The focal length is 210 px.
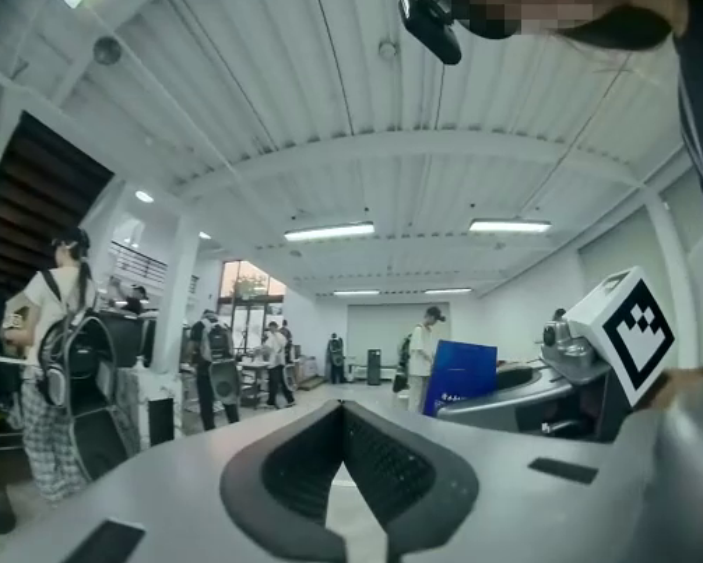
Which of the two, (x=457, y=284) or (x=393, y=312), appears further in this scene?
(x=393, y=312)

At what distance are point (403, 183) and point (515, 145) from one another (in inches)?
48.10

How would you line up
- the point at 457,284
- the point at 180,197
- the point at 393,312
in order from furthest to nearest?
the point at 393,312, the point at 457,284, the point at 180,197

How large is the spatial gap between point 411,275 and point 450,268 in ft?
3.214

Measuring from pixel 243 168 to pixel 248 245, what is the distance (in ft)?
6.470

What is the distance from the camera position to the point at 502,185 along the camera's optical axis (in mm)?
2187

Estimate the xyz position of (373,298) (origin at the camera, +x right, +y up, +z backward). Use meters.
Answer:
(0.631, -0.469, -5.935)

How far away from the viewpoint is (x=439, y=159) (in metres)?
1.970

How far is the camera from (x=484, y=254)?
13.449 feet

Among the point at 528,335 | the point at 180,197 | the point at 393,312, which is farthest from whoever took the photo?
the point at 393,312

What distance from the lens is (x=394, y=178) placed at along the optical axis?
2.264 metres

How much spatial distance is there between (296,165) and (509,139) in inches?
77.92

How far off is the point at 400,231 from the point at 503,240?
1.835 meters

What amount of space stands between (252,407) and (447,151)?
14.231 ft

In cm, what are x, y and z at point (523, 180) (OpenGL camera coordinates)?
(204.5, 123.0, -205.3)

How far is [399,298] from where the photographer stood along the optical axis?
5.825 metres

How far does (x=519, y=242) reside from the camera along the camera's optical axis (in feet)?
10.442

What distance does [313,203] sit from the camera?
2.675m

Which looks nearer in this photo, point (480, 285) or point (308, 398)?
point (308, 398)

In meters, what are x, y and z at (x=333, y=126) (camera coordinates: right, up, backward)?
(-0.144, 1.358, -1.640)

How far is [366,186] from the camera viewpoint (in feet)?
7.851

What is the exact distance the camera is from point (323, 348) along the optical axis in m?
5.857

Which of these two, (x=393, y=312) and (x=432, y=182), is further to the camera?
(x=393, y=312)
